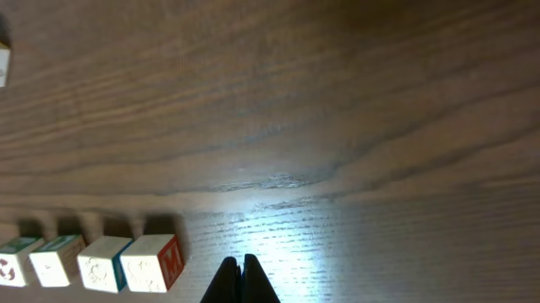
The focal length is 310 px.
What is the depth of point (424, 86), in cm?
16.0
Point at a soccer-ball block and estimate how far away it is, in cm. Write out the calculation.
Location: (152, 260)
Endpoints: (122, 263), (182, 263)
Span in pixels = 182 - 122 = 60 px
Physical span ≈ 4.3 cm
Distance from the camera = focal length × physical span / span in pixels = 310 × 4.3 / 60 = 22.2 cm
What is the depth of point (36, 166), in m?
0.250
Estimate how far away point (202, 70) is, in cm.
19.0
